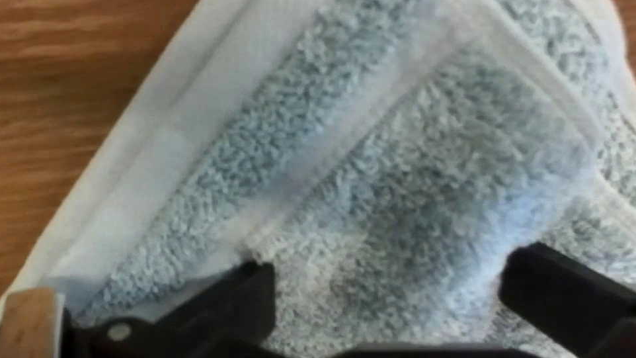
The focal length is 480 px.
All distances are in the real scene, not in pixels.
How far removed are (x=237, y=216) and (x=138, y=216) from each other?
0.025 meters

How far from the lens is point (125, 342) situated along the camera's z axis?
3.56 inches

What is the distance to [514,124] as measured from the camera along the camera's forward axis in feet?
0.405

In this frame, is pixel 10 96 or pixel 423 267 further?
pixel 423 267

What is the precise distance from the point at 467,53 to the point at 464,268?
0.189ft

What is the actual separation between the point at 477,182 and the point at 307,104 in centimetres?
4.8

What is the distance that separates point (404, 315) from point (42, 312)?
0.095m

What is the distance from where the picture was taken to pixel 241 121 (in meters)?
0.119

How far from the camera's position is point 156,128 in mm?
118

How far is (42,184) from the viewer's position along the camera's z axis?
0.392ft

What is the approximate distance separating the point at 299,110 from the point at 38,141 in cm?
6.4

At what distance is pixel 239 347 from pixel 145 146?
0.190ft

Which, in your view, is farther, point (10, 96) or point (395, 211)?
point (395, 211)

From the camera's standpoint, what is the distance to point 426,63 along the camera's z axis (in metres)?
0.120

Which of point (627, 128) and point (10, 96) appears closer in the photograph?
point (10, 96)

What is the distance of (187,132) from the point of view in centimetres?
11.8

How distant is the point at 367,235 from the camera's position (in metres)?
0.135

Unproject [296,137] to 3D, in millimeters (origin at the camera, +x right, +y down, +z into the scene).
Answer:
(-6, -10, 122)

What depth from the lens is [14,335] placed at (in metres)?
0.092

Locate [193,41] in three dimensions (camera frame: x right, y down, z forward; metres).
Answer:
(-0.030, -0.033, 0.114)

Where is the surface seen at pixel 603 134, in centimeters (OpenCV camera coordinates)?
(7.5, -1.2, 13.3)
